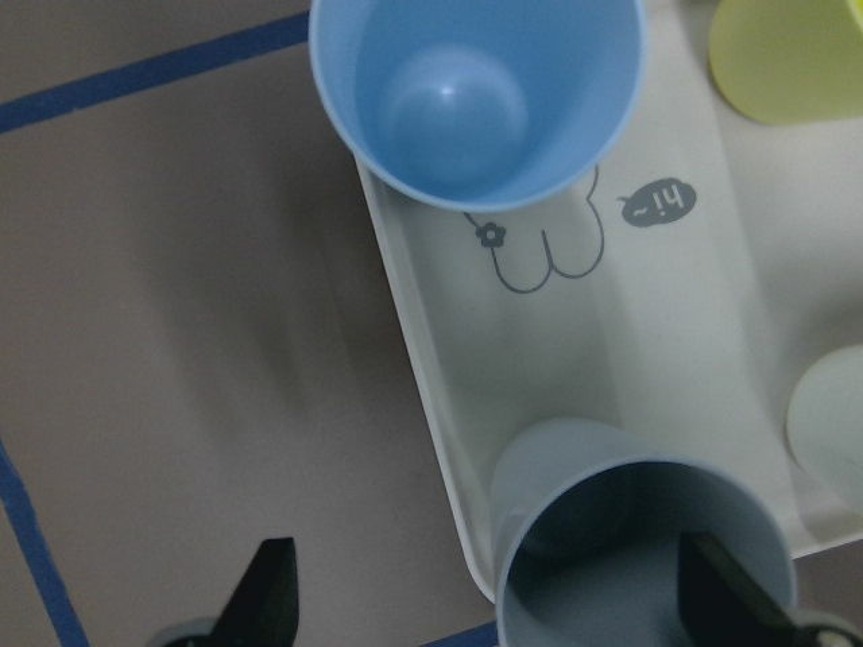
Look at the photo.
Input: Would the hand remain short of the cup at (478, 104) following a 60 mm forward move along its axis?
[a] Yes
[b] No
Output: a
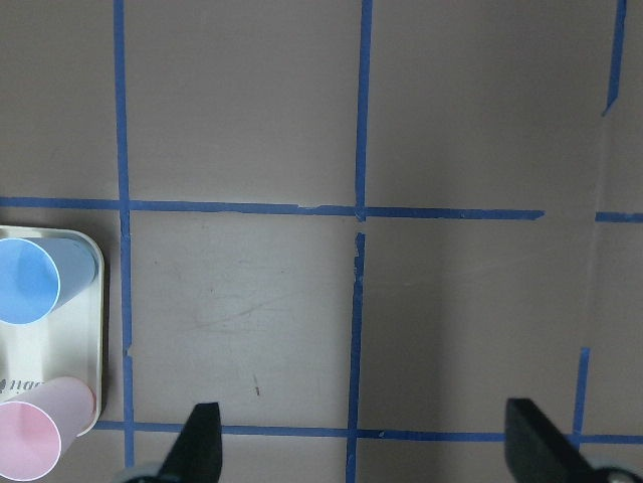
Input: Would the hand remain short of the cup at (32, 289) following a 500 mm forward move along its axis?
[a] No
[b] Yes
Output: a
